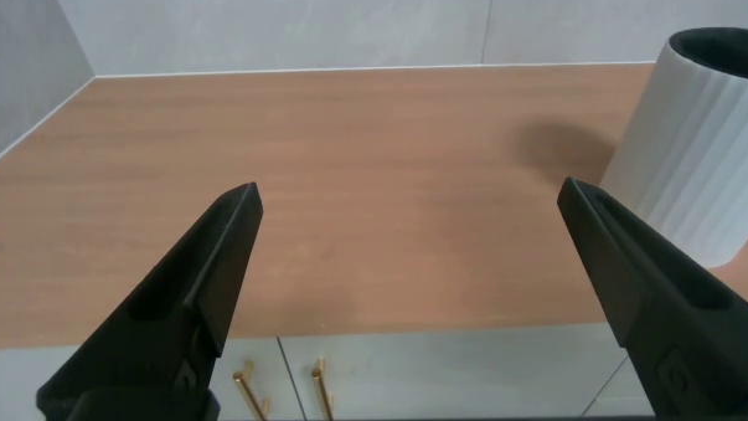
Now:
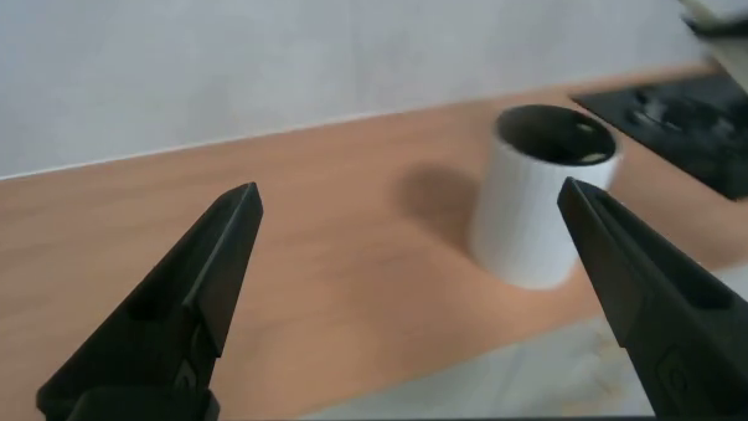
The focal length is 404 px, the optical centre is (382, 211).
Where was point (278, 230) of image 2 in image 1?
[378, 154]
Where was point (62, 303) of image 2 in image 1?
[162, 182]
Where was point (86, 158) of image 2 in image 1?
[208, 68]
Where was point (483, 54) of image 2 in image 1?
[639, 10]
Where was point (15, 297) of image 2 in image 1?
[125, 169]
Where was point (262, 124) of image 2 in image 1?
[377, 59]
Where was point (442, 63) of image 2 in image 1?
[587, 16]
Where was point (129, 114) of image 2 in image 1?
[253, 28]
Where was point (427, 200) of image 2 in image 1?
[548, 152]
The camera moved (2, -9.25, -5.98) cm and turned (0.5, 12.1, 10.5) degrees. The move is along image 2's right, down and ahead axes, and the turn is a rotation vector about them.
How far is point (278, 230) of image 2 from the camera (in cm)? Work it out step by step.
Same point in image 1: (378, 154)
Lens distortion: small
With the camera's turn undone = (378, 154) rotated by (-0.5, -12.1, -10.5) degrees = (281, 166)
Parallax in y = 166 - 230 = -64 px
Pixels from centre = 166 - 211 = -45 px
Depth = (focal length · move down - pixels from centre · move ahead) / parallax = (404 · (-9.25) - (-45) · (-5.98)) / (-64) = (-3737 - 269.1) / (-64) = -4006.1 / (-64) = 62.6 cm
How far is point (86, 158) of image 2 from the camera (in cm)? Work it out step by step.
Same point in image 1: (208, 68)
Lens distortion: small
With the camera's turn undone = (208, 68) rotated by (-0.5, -12.1, -10.5) degrees = (68, 100)
Parallax in y = 100 - 158 = -58 px
Pixels from centre = 100 - 211 = -111 px
Depth = (focal length · move down - pixels from centre · move ahead) / parallax = (404 · (-9.25) - (-111) · (-5.98)) / (-58) = (-3737 - 663.78) / (-58) = -4400.78 / (-58) = 75.9 cm
